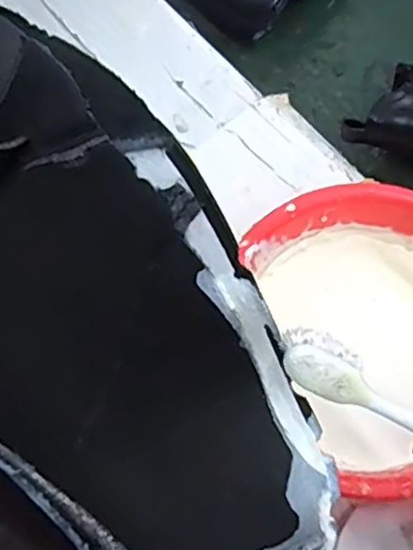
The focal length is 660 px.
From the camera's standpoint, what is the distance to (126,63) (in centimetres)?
55.7

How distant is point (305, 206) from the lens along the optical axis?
1.401ft

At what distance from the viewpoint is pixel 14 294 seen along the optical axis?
214 mm

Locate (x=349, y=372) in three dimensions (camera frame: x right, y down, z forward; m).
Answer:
(0.049, 0.033, 0.222)

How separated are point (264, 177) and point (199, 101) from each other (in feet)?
0.274

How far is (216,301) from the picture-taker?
201 millimetres

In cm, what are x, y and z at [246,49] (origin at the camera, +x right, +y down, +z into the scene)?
(3.7, -20.3, 59.6)

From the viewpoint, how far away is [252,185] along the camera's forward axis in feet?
1.678

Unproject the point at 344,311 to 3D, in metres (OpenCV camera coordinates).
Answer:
(0.095, 0.025, 0.442)

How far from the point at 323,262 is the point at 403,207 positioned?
65 mm

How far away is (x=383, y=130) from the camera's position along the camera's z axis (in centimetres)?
50.1

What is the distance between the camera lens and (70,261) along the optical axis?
0.685 ft

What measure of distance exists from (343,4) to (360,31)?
0.109 ft

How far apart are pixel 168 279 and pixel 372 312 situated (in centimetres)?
27.1

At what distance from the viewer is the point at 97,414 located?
211 mm

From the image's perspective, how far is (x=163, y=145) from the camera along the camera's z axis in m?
0.200

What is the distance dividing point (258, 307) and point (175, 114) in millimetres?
360

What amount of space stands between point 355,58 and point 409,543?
414mm
